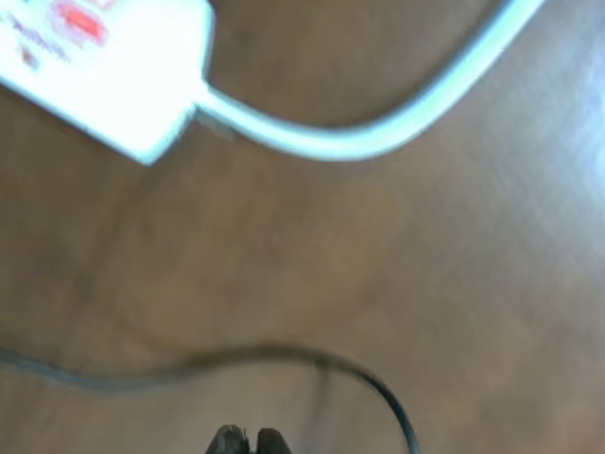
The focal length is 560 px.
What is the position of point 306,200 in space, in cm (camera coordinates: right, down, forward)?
(0.1, -1.2, 25.3)

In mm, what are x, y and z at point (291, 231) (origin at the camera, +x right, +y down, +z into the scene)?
(-6, 2, 255)

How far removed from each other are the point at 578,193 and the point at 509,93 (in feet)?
0.186

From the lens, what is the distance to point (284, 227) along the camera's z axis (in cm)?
25.5

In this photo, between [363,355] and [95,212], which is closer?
[95,212]

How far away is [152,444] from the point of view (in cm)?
27.8

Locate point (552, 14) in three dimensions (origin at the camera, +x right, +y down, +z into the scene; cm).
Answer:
(10.2, -8.7, 24.2)

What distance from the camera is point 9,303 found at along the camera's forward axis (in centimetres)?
25.4

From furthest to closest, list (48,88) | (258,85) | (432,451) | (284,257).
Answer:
1. (432,451)
2. (284,257)
3. (258,85)
4. (48,88)

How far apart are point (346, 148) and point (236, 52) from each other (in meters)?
0.062

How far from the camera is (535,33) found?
0.243 meters

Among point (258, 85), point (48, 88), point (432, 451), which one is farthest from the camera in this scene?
point (432, 451)

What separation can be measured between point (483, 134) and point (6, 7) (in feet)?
0.652

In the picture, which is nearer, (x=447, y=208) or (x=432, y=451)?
(x=447, y=208)

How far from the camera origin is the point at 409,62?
0.791ft

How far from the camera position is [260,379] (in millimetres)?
273

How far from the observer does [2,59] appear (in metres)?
0.203

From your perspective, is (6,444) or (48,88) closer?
(48,88)

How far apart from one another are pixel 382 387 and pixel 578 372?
97 mm

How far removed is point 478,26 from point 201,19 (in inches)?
4.49

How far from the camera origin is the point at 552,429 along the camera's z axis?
0.292m

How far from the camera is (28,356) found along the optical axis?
0.261m

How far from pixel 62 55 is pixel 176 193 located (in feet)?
0.240
